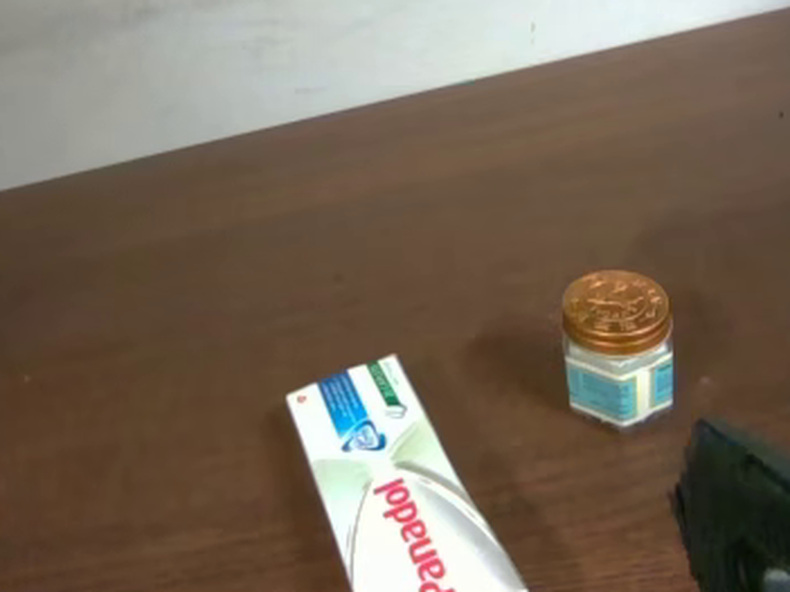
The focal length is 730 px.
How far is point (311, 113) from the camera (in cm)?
63.9
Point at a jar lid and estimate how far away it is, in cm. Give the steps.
Location: (613, 302)
Edges: (563, 312), (669, 312)
Size in pixels = 669 - 563 = 106 px
Actual size ~ 3.8 cm
Distance = focal length * actual size / size in pixels = 730 * 3.8 / 106 = 26.2 cm
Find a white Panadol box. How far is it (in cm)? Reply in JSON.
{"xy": [424, 554], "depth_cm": 23.4}
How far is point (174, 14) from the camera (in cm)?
59.6
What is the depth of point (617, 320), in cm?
27.1
